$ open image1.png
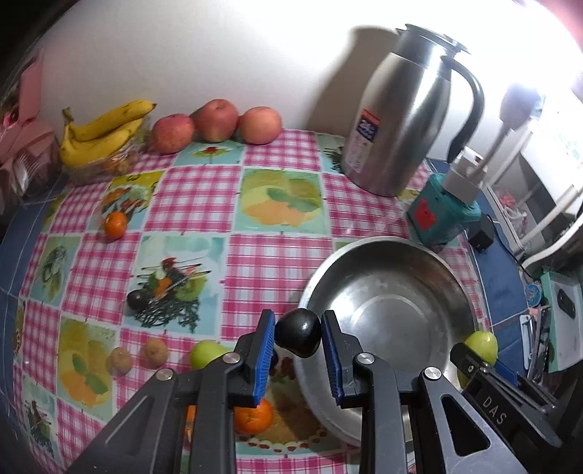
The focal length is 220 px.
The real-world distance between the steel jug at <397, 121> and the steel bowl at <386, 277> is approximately 20.1 cm.
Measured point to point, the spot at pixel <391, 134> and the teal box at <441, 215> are 12.3 cm apart.
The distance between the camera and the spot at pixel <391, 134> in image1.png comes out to 24.2 cm.
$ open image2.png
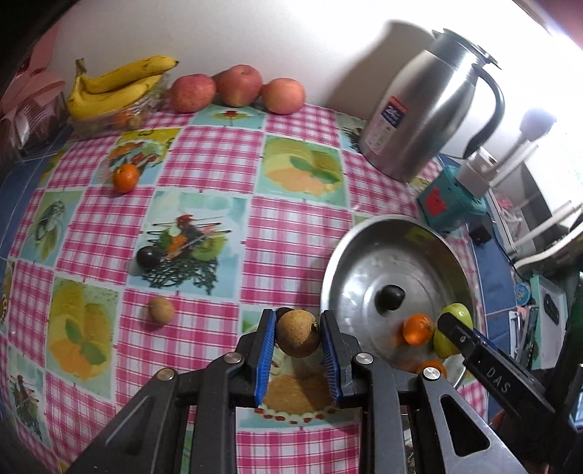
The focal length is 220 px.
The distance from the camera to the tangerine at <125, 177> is 19.3 cm.
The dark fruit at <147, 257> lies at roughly 17.6 cm from the camera.
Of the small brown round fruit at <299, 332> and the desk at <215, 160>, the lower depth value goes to the small brown round fruit.
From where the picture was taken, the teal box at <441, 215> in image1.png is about 24.4 cm away.
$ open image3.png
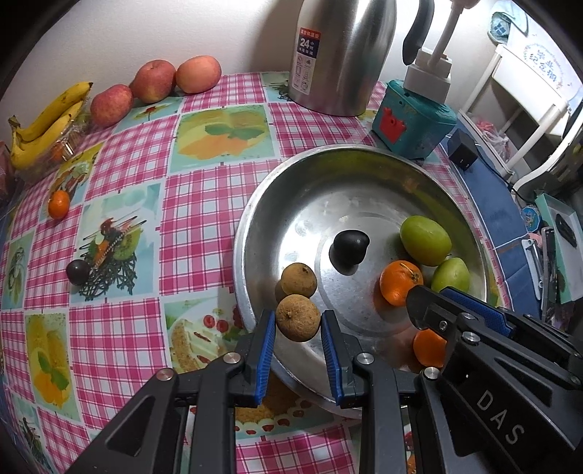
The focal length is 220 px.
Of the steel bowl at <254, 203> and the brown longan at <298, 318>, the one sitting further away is the steel bowl.
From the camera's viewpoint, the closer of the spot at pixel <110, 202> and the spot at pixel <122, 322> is the spot at pixel <122, 322>.
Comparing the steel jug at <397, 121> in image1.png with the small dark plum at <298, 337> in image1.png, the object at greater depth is the steel jug.
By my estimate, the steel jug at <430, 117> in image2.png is 21.9 cm from the camera.
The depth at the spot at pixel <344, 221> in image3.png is 19.9 cm.
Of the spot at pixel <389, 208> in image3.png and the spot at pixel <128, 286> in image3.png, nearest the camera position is the spot at pixel <128, 286> in image3.png.
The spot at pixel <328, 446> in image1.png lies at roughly 16.1 cm from the camera.
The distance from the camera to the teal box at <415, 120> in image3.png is 18.5 cm.
